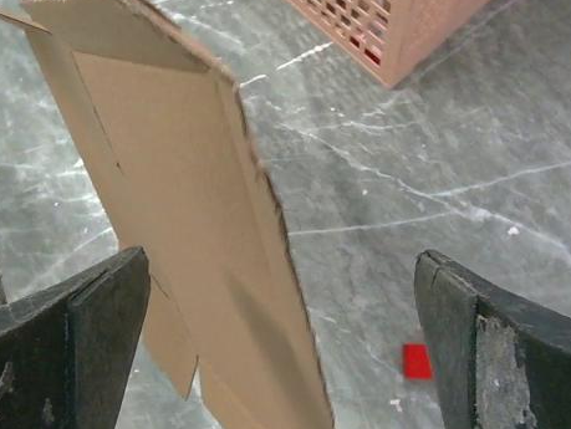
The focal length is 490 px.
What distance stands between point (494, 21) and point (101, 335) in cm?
52.3

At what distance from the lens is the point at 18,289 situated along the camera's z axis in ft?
1.54

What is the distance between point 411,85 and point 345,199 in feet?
0.46

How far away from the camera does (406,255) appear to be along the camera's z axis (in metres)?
0.45

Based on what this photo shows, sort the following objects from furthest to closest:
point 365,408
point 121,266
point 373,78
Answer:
point 373,78, point 365,408, point 121,266

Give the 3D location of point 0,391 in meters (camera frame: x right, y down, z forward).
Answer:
(-0.045, 0.028, 0.078)

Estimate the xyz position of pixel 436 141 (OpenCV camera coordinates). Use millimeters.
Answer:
(148, -72, 474)

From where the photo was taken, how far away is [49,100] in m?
0.52

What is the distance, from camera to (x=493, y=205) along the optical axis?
0.45m

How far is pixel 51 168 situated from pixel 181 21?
208mm

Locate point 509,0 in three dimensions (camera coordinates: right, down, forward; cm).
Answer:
(24.1, -23.0, 50.8)

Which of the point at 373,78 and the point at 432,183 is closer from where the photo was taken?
the point at 432,183

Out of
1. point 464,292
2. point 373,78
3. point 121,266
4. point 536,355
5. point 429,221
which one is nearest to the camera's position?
point 536,355

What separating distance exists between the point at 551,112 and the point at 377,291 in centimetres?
25.1

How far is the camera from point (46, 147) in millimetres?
508

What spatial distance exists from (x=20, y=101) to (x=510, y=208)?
1.684 ft

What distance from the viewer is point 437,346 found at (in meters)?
0.13

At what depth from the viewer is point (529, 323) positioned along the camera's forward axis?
8.6 cm

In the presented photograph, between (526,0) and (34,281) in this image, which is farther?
(526,0)

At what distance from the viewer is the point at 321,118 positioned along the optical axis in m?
0.49

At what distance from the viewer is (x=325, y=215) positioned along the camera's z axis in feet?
1.52

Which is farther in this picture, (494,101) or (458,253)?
(494,101)

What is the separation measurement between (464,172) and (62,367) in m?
0.43
